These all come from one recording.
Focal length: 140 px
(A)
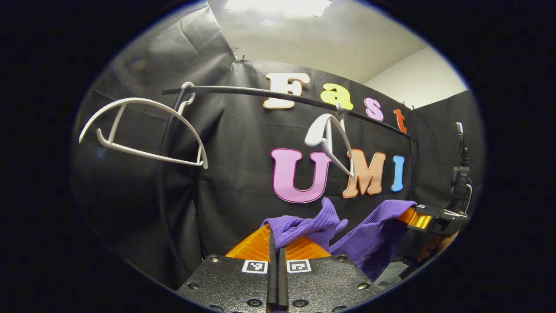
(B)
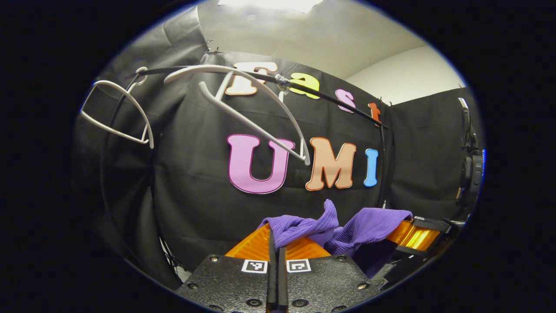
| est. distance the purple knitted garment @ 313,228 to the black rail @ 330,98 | 34.4 cm |
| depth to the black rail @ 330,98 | 31.5 cm |
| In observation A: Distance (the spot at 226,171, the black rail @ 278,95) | 44.4 cm |
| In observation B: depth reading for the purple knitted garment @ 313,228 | 10.9 cm |
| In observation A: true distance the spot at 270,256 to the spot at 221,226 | 57.1 cm |
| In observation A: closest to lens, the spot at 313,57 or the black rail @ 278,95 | the black rail @ 278,95 |
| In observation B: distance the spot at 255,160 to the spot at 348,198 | 55.5 cm |
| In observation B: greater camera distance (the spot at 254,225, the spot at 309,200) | the spot at 309,200 |
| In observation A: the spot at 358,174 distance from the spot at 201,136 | 76.8 cm |
